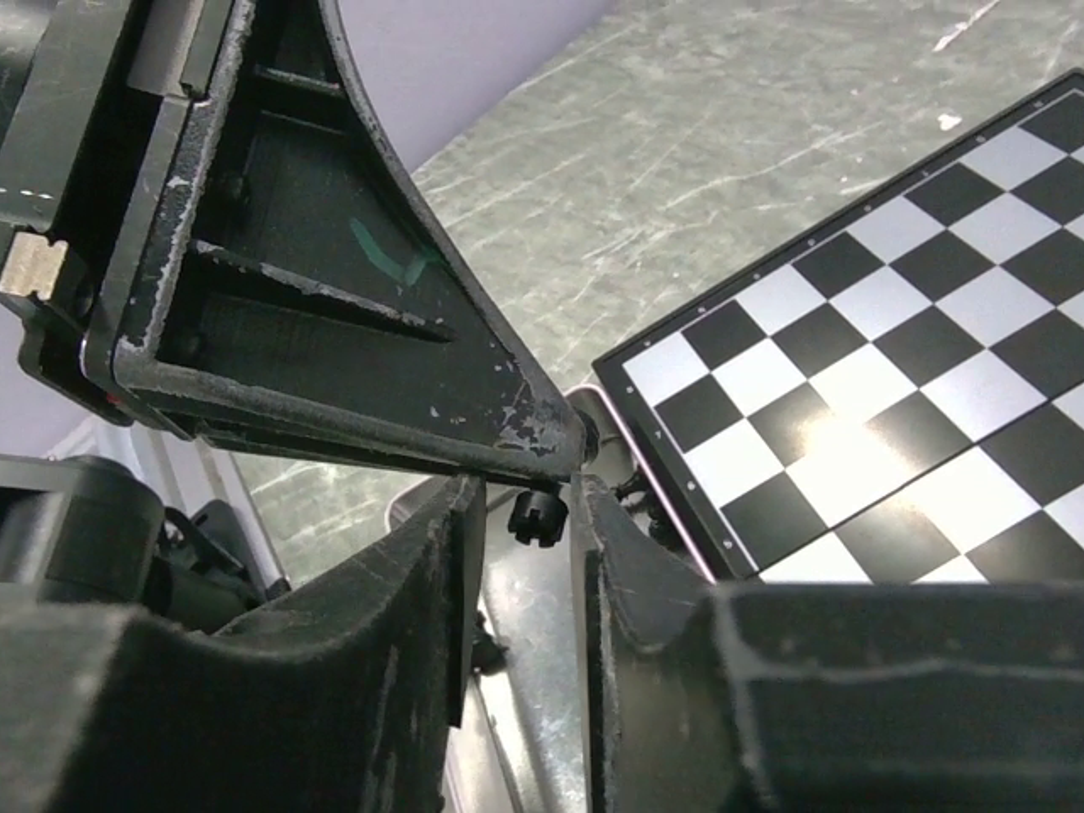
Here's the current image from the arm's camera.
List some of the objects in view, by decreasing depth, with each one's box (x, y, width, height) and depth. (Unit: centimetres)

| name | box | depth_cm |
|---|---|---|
| black chess piece | [471, 611, 35, 63] | 32.2 |
| metal tray | [386, 386, 264, 427] | 29.9 |

